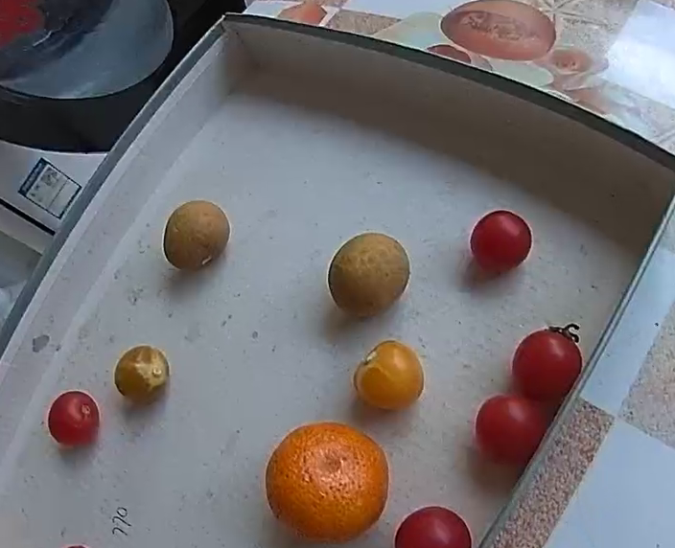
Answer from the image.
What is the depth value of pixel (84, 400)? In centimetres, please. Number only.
22
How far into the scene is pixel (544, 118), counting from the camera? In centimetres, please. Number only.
20
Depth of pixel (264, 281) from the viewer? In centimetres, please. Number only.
23
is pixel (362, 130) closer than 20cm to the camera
no
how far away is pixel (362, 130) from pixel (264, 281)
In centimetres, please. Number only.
8
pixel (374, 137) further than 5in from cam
yes
